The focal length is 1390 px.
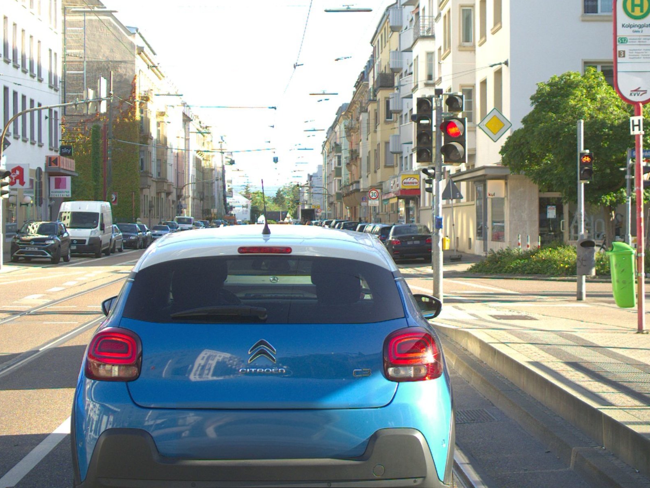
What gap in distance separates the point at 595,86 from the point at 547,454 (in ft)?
108

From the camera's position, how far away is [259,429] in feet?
18.9

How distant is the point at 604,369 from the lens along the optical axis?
37.2 ft

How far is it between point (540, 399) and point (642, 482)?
11.2 ft

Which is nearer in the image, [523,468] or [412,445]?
[412,445]

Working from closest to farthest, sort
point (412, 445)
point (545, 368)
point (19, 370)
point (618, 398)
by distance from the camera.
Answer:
point (412, 445)
point (618, 398)
point (545, 368)
point (19, 370)

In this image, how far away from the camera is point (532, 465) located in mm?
8790

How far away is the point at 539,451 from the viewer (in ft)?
30.3

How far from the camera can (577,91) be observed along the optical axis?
40831mm

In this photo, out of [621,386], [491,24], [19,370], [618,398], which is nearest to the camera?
[618,398]

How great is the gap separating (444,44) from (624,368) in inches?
2437

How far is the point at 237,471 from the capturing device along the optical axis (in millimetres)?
5737

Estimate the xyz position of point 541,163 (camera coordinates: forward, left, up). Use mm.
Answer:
(41461, -6426, 2372)

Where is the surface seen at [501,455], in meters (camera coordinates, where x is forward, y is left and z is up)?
(9.21, -1.16, -1.38)

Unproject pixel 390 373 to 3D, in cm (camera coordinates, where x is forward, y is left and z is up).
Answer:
(584, -27, -54)

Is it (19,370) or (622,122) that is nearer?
(19,370)

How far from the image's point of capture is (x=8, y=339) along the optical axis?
702 inches

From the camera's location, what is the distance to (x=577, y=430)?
30.5 ft

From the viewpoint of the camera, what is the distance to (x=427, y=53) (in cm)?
7505

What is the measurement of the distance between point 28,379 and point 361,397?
815cm

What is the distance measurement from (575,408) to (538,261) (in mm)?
30709

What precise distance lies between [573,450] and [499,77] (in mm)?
45933

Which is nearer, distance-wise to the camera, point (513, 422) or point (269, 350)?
point (269, 350)
